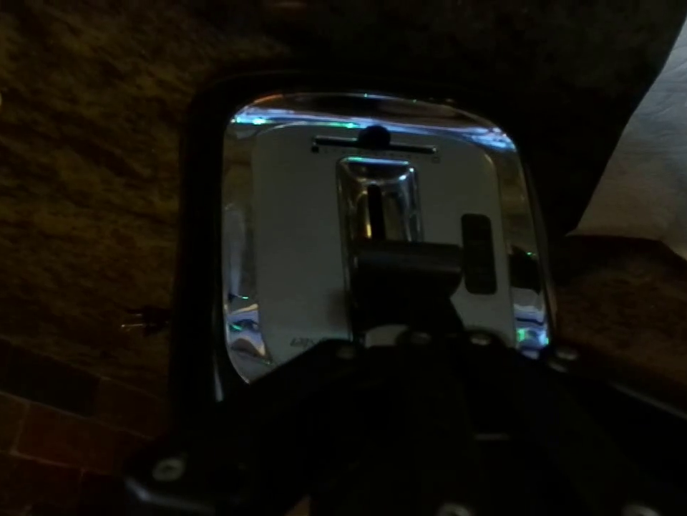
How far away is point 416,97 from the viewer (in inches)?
9.24

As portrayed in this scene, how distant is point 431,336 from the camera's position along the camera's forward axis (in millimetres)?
130

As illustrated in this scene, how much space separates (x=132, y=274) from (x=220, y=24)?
0.23m

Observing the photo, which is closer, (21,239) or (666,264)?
(21,239)

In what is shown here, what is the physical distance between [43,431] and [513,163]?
48.7 centimetres

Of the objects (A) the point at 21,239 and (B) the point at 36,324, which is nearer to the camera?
(A) the point at 21,239

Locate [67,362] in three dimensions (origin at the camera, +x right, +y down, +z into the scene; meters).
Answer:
(-0.284, 0.107, 0.527)

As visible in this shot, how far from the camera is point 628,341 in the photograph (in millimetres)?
529

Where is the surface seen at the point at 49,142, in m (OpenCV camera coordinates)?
(-0.168, -0.066, 0.292)

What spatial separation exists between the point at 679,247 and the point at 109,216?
0.39 metres

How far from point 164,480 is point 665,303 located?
493 millimetres

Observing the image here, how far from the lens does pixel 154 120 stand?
28.2cm

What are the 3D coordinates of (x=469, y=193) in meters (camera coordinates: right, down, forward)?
(0.053, -0.027, 0.223)

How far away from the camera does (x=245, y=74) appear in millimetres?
232

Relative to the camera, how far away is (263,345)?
17.8cm

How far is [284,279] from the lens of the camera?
19.2cm

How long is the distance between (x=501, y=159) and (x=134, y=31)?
17.7 cm

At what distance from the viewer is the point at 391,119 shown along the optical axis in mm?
230

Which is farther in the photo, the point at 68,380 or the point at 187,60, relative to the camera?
the point at 68,380

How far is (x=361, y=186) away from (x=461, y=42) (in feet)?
0.30

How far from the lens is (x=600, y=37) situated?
10.00 inches

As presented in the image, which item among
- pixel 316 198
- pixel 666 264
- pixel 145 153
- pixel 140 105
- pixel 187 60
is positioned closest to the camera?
pixel 316 198

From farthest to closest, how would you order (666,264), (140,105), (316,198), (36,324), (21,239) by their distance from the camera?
(36,324), (666,264), (21,239), (140,105), (316,198)
